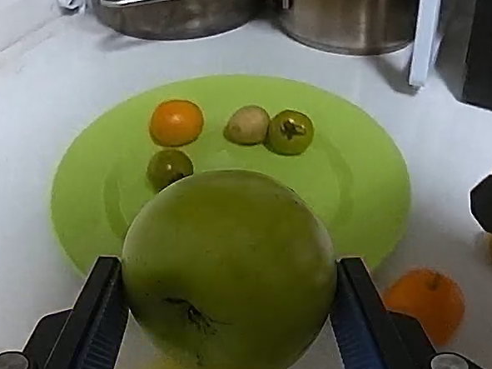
Which of the big green fruit near (226,262) or the small orange near (176,123) could the wrist camera touch with a longer straight move? Format: JSON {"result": "the small orange"}
Between saying the green plate near (351,176) is on the photo's right and saying it is on the photo's left, which is accurate, the second or the first? Format: JSON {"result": "the first"}
Is it correct to say that the small orange near (176,123) sits farther from the camera than the big green fruit near (226,262)? Format: JSON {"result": "yes"}
Which way should the green plate near (351,176) be pushed to move it toward the middle of the photo, left or right? Format: JSON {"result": "left"}
